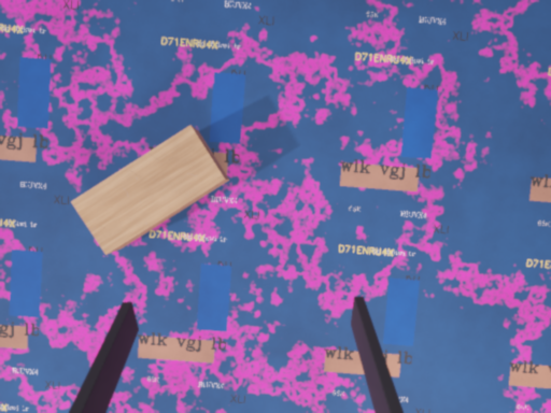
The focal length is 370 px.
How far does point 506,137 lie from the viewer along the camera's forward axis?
0.995 feet

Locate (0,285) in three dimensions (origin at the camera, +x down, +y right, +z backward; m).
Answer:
(0.066, -0.230, -0.309)

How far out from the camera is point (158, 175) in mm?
276

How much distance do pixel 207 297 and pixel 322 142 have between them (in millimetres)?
161

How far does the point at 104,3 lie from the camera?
0.297m

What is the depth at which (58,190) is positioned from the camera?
305mm

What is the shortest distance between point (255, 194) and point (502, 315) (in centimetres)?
23.1

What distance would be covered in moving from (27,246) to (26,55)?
15.7cm

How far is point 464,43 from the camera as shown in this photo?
0.299 metres

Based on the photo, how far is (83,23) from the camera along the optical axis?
0.978ft

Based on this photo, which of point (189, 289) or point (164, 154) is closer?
point (164, 154)

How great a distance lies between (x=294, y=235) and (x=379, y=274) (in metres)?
0.079

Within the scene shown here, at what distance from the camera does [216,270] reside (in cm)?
30.8

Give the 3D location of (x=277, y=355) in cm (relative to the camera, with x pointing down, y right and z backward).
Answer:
(12.6, 0.1, -31.2)

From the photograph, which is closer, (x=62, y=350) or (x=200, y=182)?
(x=200, y=182)

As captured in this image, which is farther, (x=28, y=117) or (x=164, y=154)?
(x=28, y=117)

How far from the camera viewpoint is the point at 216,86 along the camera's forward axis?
30.1 centimetres
